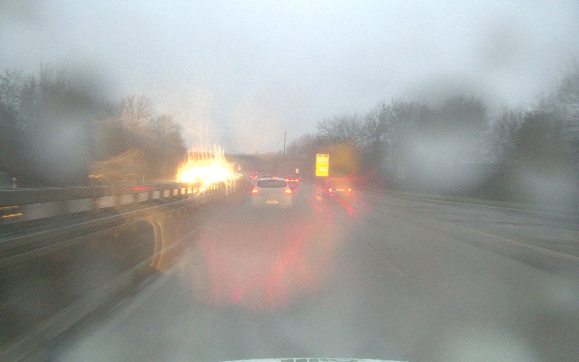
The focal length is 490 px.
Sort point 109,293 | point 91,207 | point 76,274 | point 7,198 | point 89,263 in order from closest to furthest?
point 7,198, point 109,293, point 76,274, point 89,263, point 91,207

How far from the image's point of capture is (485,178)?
43.7m

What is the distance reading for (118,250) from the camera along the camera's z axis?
915cm

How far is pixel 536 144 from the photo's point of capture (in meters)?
36.5

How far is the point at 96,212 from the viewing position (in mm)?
9081

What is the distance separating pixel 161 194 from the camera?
1437cm

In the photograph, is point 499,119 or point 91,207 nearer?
point 91,207

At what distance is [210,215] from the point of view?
17.7m

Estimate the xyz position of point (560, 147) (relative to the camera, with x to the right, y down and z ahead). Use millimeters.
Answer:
(19469, -2152, 35603)

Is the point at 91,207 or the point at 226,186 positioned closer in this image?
the point at 91,207

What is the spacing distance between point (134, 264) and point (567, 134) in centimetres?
3636

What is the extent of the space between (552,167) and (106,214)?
3365cm

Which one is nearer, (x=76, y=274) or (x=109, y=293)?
(x=109, y=293)

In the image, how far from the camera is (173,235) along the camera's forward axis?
39.3 ft

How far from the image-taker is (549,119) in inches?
1334

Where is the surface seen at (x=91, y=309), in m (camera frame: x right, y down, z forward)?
(-2.37, 1.45, 5.68)

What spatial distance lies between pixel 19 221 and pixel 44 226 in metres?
1.26

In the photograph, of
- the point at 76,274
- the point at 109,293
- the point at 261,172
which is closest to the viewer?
the point at 109,293

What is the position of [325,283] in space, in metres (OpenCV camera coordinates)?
(0.45, 1.46, 7.09)

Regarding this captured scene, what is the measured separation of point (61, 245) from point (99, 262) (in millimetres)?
1140

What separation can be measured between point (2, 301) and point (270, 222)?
1338cm

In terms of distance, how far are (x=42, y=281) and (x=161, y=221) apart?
793 centimetres

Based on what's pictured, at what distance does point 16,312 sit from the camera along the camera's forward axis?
5066mm
